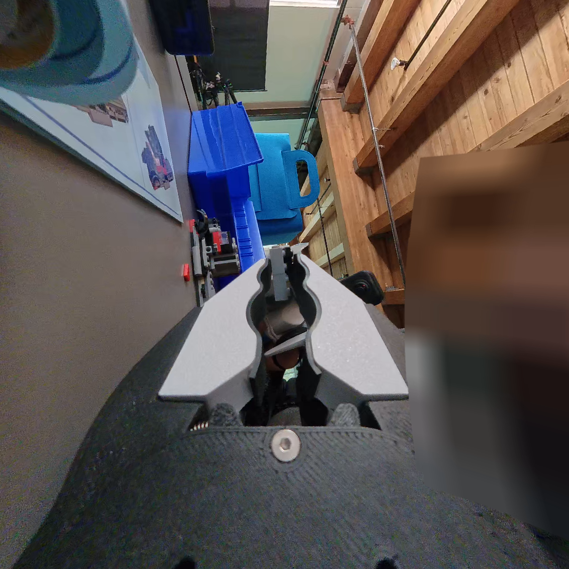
Prompt: What's the distance to the loose red brick near 185,272 from the camera position, in m? Roughly is fine. Answer in a sentence.
Response: The camera is separated from the loose red brick near 185,272 by 0.22 meters.

Prompt: how about the spot at 92,148, is it farther than 0.2 meters from the camera
Reply YES or NO.
Response: NO

Prompt: Say the depth of the blue bin near 221,160. In m, please. Roughly is fine. Answer in a sentence.
Response: The depth of the blue bin near 221,160 is 0.33 meters.

Prompt: Which sits closer to the camera, the spot at 49,245 or the grey studded lego plate near 278,278, in this frame? Answer in a sentence.
Response: Looking at the spot at 49,245 and the grey studded lego plate near 278,278, the camera sits closer to the spot at 49,245.

Prompt: What's the camera's distance to the spot at 208,193, in m? Roughly is fine. Answer in a sentence.
Response: The camera is separated from the spot at 208,193 by 0.33 meters.

Prompt: Give the depth of the spot at 522,79 relative to the camera. In m, please. Roughly is fine. Answer in a sentence.
Response: The estimated depth of the spot at 522,79 from the camera is 2.02 meters.

Prompt: How far is the loose red brick near 185,272 located from the blue bin near 221,160, in m? Roughly is fine. Answer in a sentence.
Response: As the crow flies, the loose red brick near 185,272 to the blue bin near 221,160 is 0.20 meters.

Prompt: I need the actual distance from the spot at 549,89 to the spot at 49,245, not the on-screen one. In m, please. Roughly is fine. Answer in a sentence.
Response: As the crow flies, the spot at 549,89 to the spot at 49,245 is 3.17 meters.

